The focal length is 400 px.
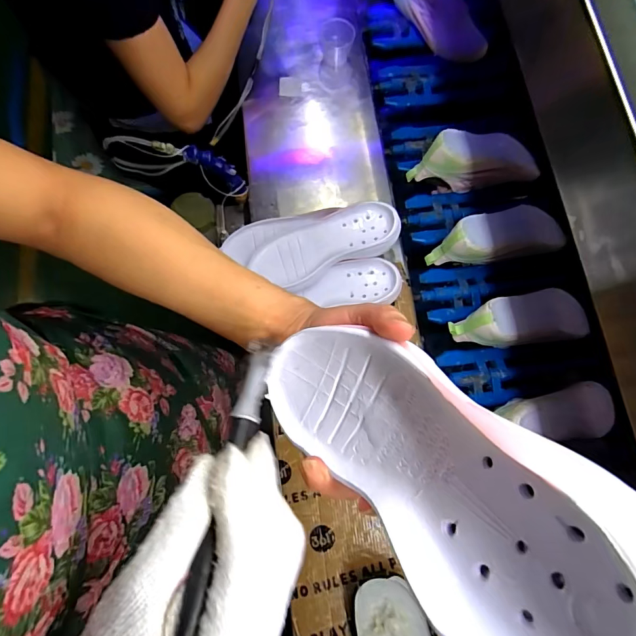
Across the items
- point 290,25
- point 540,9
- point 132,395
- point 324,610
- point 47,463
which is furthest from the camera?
point 290,25

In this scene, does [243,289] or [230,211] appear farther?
[230,211]

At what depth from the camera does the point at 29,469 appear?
0.635 ft

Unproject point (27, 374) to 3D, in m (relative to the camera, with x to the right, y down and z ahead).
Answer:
(-0.151, 0.029, 0.208)

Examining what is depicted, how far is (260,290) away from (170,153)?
1.180 feet

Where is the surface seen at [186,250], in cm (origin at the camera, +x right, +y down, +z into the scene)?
(-9.8, -5.0, 29.9)

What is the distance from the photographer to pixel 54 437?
22.2 cm

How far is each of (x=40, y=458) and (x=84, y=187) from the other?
194 mm

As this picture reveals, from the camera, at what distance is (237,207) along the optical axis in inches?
28.17

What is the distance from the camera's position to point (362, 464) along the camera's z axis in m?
0.22

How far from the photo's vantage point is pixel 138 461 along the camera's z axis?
33.7 cm

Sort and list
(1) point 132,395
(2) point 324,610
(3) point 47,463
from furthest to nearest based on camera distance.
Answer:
(2) point 324,610
(1) point 132,395
(3) point 47,463

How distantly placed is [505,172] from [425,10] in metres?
0.33

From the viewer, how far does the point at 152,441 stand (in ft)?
1.17

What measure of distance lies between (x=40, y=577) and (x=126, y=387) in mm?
169

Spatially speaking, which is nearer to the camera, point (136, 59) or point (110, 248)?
point (110, 248)

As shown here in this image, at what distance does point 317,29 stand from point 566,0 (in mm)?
381

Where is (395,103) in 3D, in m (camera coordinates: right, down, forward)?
(0.141, -0.387, 0.722)

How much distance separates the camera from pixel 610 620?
0.12 meters

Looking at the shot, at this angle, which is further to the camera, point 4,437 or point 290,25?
point 290,25

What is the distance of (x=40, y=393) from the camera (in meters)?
0.22

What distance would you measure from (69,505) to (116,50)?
1.875 ft

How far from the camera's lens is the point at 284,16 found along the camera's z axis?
0.74 m
